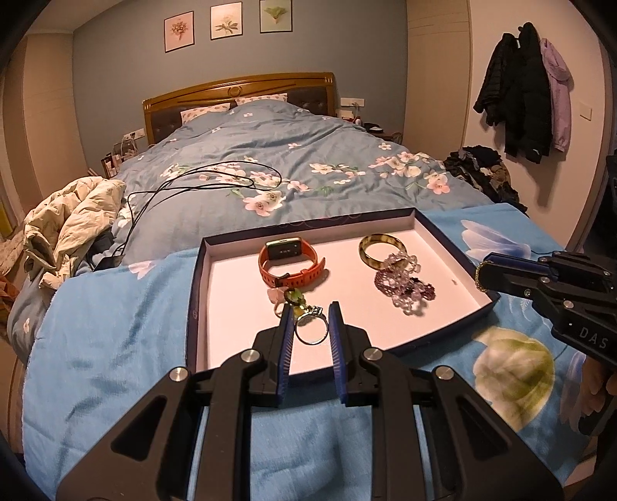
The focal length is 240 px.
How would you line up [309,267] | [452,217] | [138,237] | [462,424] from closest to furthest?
[462,424] → [309,267] → [452,217] → [138,237]

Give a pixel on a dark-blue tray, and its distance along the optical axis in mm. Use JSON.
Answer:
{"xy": [199, 278], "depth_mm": 230}

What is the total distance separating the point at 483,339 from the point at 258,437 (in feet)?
0.74

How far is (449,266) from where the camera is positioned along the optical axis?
266 millimetres

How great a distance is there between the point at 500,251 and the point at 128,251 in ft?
2.29

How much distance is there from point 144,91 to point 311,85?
1632 millimetres

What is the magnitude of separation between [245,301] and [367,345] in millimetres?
172

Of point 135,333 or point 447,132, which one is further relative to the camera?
point 447,132

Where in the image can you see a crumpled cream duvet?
(69, 220)

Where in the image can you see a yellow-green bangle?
(382, 251)

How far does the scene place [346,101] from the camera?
203.8 centimetres

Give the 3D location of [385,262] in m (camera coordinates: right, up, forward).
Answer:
(0.084, -0.015, 0.258)

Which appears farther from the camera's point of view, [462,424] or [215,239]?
[215,239]

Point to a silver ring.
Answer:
(311, 332)

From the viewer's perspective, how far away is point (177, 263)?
0.28 meters

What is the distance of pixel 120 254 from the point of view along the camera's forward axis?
1.506 ft

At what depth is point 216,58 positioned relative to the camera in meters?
1.50

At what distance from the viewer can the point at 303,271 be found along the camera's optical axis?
0.24 metres

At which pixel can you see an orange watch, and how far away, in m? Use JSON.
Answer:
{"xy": [289, 264], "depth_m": 0.278}

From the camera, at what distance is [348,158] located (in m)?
0.94

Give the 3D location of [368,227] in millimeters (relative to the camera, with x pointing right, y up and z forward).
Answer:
(81, 30, 320)

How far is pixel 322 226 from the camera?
306 millimetres
